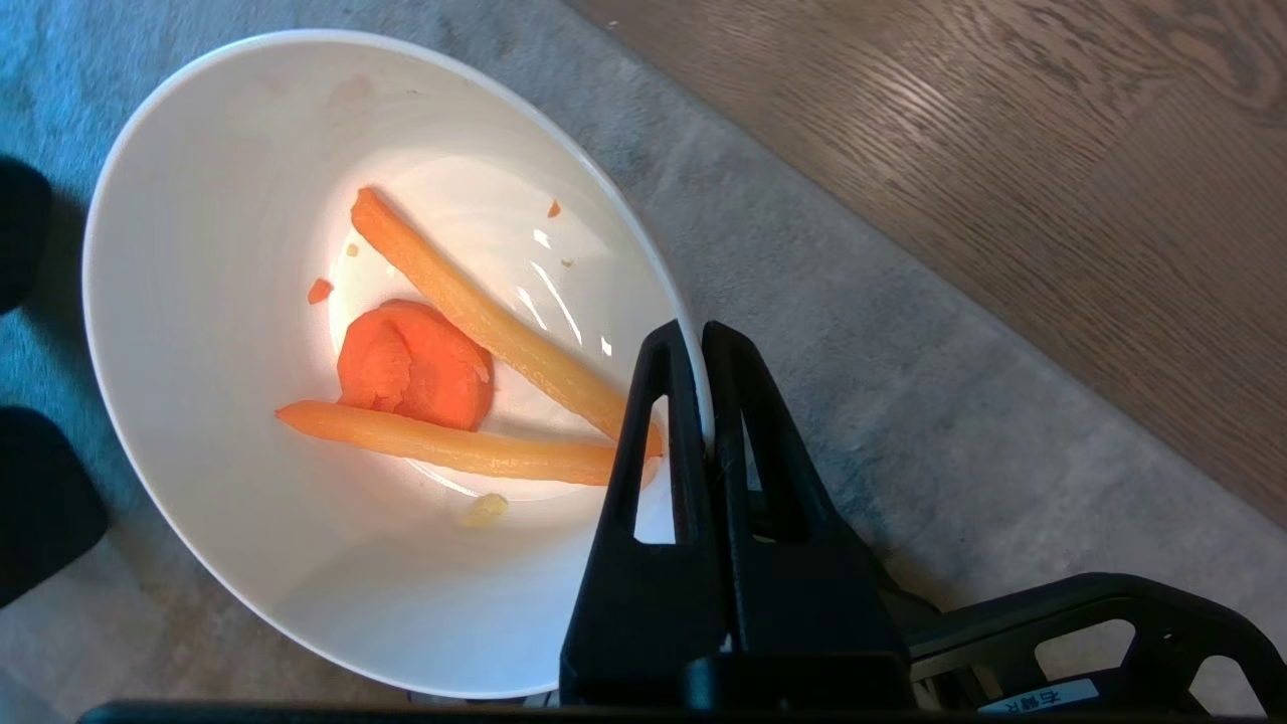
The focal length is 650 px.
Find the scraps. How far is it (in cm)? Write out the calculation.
Location: (411, 368)
Edge pixels: (343, 345), (493, 378)
Size in the image = sqrt((493 - 343)**2 + (378 - 345)**2) = 154 px
Real size ~ 3.7 cm
Distance from the camera = focal length * real size / size in the image = 650 * 3.7 / 154 = 15.6 cm
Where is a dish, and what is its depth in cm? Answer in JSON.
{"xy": [232, 252], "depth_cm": 13.7}
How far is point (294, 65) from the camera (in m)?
0.108
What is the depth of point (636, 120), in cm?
71.4
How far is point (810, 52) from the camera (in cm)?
66.6
